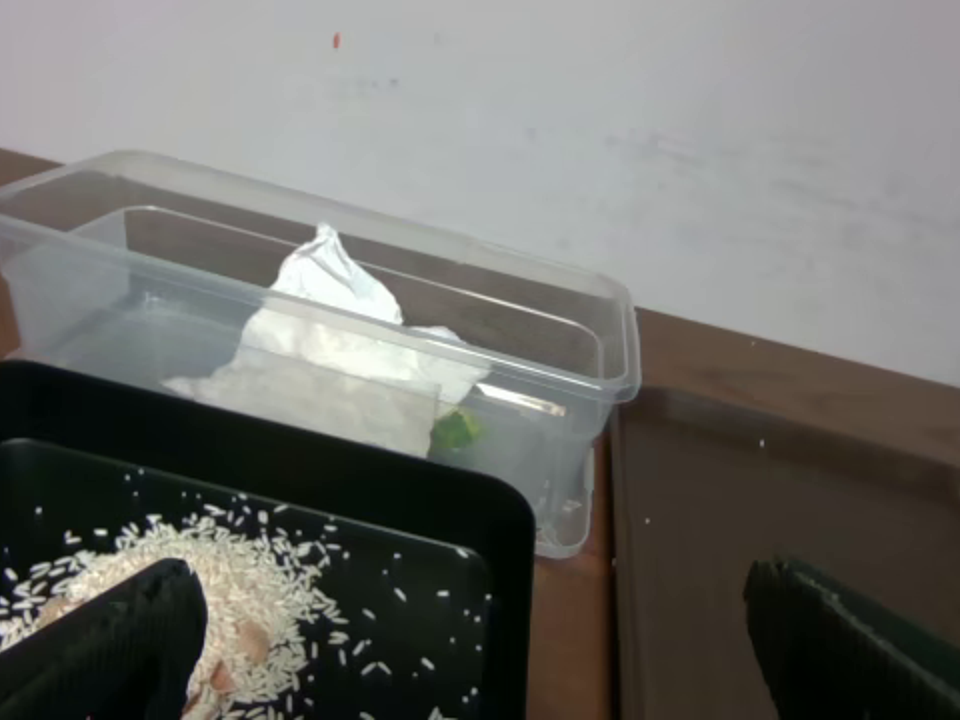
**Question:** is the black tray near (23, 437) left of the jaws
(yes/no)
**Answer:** yes

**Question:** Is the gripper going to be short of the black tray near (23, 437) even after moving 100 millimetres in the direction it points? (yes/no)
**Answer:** yes

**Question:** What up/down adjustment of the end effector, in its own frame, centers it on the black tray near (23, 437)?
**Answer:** down by 101 millimetres

